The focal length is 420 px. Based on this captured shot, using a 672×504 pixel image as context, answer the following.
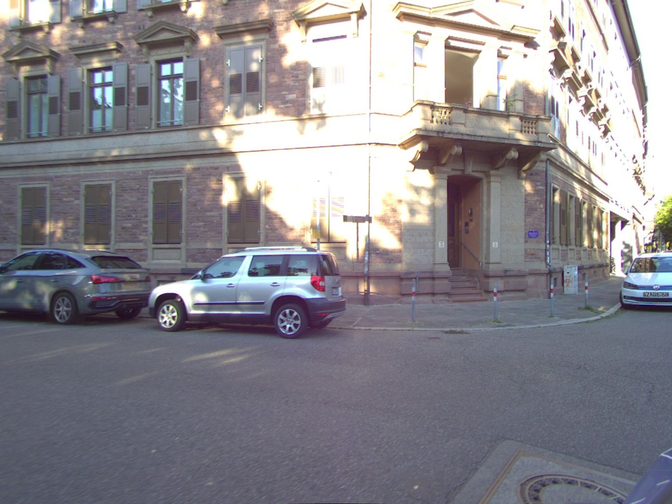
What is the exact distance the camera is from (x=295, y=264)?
7853 millimetres

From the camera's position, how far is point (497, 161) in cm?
1296

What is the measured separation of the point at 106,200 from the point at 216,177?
4.28 m

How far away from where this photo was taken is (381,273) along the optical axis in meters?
12.1

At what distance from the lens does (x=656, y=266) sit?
43.8 ft

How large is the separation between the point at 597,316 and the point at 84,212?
641 inches

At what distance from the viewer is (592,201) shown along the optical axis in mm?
19635

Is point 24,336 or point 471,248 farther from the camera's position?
point 471,248

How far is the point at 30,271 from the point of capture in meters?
9.27

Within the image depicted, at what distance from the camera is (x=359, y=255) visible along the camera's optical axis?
483 inches

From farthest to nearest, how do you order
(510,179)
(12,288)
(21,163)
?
(21,163), (510,179), (12,288)

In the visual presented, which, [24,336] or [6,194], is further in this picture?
[6,194]

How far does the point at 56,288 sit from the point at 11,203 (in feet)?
30.5

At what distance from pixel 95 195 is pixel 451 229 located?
1271 centimetres

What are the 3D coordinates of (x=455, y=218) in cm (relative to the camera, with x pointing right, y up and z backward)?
(418, 114, -1460)

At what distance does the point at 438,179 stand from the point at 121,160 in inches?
418

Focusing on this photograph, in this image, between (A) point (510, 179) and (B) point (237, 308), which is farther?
(A) point (510, 179)

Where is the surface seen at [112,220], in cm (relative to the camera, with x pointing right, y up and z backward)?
(-770, 104, -1445)

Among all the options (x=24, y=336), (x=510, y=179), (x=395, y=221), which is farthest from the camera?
(x=510, y=179)

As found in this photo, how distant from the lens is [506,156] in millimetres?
12665

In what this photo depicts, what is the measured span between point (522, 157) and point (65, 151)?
51.8ft

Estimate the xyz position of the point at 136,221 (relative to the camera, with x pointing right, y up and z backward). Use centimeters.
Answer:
(-675, 100, -1418)

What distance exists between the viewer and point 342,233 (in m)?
12.4
